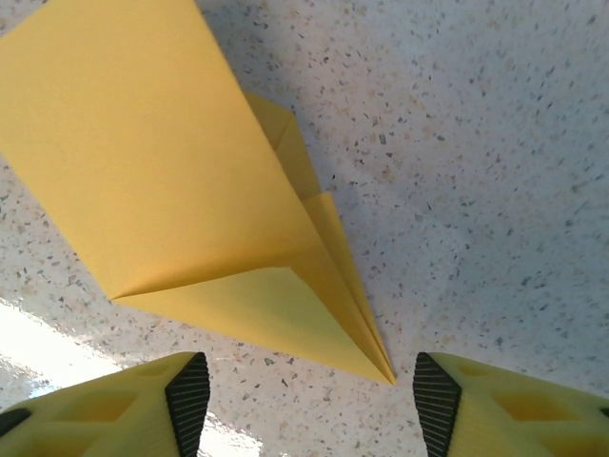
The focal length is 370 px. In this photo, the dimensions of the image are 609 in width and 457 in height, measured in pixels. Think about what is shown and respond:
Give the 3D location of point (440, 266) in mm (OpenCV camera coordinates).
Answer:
(63, 16, 176)

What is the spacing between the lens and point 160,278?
15.3 centimetres

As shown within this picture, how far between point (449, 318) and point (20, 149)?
0.632ft

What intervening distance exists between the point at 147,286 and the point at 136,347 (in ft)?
0.094

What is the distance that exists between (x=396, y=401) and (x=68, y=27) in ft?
0.637

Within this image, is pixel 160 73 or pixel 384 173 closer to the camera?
pixel 160 73

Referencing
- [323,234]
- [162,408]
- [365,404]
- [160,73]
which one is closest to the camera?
[162,408]

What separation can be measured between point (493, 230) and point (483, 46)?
3.52 inches

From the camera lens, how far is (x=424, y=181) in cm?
17.5

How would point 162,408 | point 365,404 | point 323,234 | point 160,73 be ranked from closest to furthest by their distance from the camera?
point 162,408
point 160,73
point 323,234
point 365,404

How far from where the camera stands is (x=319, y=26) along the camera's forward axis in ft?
0.557

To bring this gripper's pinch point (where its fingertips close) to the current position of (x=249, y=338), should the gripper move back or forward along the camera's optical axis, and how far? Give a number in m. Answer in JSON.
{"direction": "forward", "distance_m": 0.065}

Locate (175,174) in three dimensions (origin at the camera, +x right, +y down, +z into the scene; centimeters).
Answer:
(-4.8, -2.1, 13.7)

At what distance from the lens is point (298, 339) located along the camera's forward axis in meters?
0.148

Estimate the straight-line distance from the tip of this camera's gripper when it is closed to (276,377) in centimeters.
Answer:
8.1

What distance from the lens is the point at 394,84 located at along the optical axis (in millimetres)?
173

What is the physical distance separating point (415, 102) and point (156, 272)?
13.9cm

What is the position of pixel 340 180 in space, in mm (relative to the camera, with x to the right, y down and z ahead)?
(16, -24, 170)

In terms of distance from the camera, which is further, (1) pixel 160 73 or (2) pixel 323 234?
(2) pixel 323 234

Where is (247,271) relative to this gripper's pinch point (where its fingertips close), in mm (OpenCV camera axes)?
(-22, -21, 38)

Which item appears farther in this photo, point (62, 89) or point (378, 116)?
point (378, 116)

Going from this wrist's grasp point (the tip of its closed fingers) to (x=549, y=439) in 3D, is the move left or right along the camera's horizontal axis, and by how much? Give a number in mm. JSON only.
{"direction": "right", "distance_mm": 36}

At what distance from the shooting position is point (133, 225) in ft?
0.482

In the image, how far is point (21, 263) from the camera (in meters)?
0.155

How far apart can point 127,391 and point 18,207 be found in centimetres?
12.9

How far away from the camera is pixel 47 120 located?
0.430 feet

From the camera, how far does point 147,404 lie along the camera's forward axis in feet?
0.211
